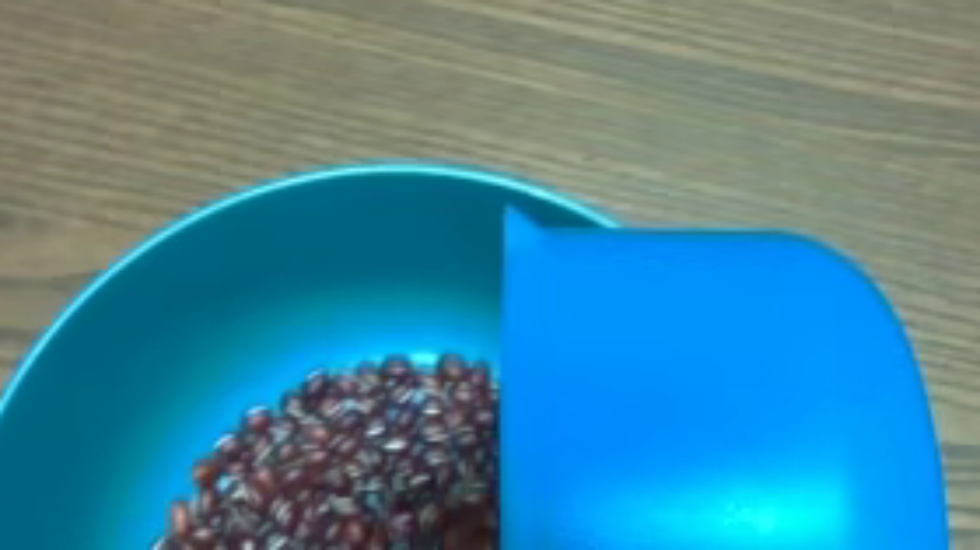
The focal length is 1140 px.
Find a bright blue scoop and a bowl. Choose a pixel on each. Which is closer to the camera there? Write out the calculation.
Bright blue scoop: at (722, 488), depth ~ 10.6 cm
Bowl: at (334, 271), depth ~ 25.6 cm
Compare the depths: 10.6 < 25.6
Closer to the camera: bright blue scoop
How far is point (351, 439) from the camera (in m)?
0.273
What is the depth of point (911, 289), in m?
0.343
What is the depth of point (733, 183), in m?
0.344
